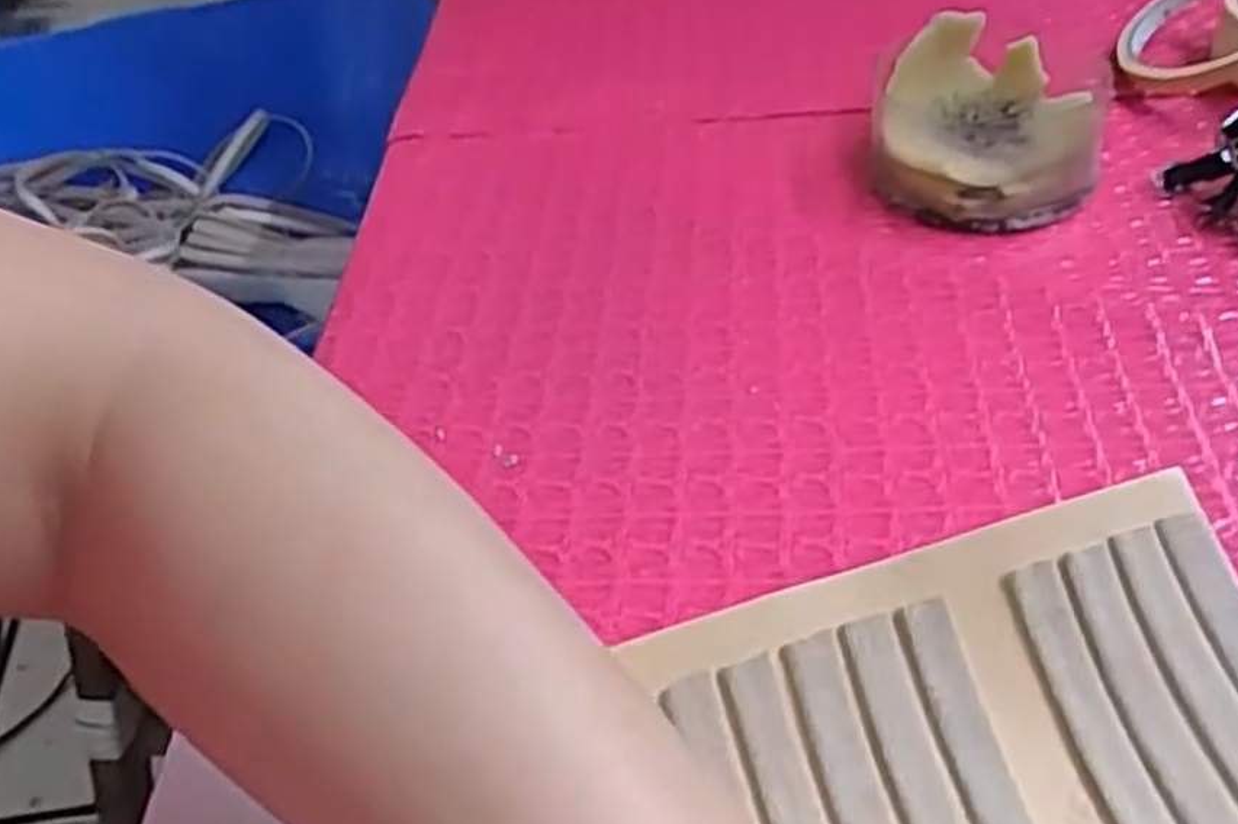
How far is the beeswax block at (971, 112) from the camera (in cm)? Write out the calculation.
Edges: (870, 123), (1103, 123)
True span ~ 9.7 cm
Apparent span = 1103 - 870 = 233 px
Focal length ~ 1170 px
Depth = focal length * true span / apparent span = 1170 * 9.7 / 233 = 48.7 cm
